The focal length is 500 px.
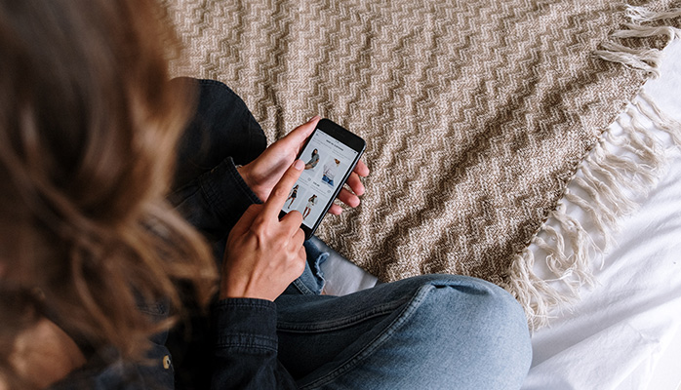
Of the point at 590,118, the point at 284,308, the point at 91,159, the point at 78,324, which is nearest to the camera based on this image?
the point at 91,159

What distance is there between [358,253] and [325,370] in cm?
25

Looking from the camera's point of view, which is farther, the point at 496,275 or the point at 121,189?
the point at 496,275

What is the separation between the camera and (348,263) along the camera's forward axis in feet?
2.68

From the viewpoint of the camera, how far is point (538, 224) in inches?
30.5

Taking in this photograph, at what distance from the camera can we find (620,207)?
0.75 meters

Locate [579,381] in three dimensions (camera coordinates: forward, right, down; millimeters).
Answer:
(634, 304, 238)

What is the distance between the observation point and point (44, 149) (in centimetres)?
28

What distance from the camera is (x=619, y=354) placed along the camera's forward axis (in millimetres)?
641

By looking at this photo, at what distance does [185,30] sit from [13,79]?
2.82ft

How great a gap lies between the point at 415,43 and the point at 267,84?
0.98 ft

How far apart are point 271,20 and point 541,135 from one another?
1.94 feet

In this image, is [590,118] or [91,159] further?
[590,118]

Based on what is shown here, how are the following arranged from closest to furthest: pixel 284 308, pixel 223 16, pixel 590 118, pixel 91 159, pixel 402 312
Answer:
1. pixel 91 159
2. pixel 402 312
3. pixel 284 308
4. pixel 590 118
5. pixel 223 16

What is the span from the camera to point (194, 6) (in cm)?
108

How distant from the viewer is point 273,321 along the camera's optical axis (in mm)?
564

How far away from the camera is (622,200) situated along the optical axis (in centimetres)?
75

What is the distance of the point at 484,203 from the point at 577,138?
191 millimetres

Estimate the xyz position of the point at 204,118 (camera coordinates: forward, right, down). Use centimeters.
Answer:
(73, -20, -11)

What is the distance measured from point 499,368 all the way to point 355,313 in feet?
0.58

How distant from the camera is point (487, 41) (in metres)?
0.95

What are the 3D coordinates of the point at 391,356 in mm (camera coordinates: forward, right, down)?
(560, 58, 182)

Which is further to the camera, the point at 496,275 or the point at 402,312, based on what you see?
the point at 496,275
